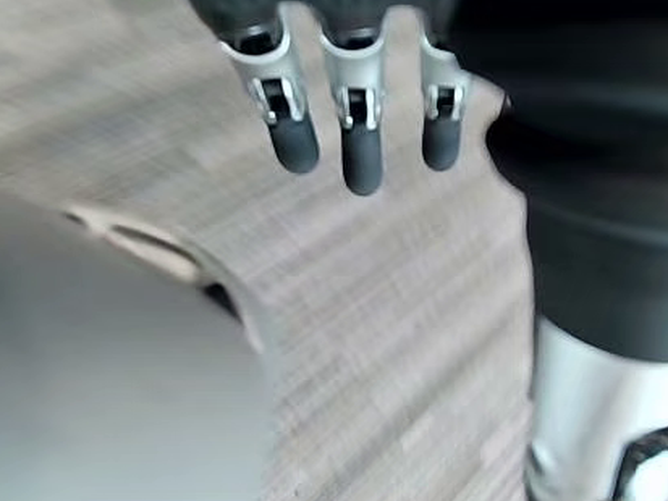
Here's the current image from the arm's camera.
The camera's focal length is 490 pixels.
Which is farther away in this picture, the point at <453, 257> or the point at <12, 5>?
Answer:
The point at <453, 257>.
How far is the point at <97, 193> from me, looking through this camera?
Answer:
Approximately 50.4 centimetres.
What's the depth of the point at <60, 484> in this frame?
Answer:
Approximately 8.4 centimetres.
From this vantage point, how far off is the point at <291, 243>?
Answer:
Approximately 56.8 centimetres.
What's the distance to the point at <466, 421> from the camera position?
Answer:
Approximately 63.3 centimetres.
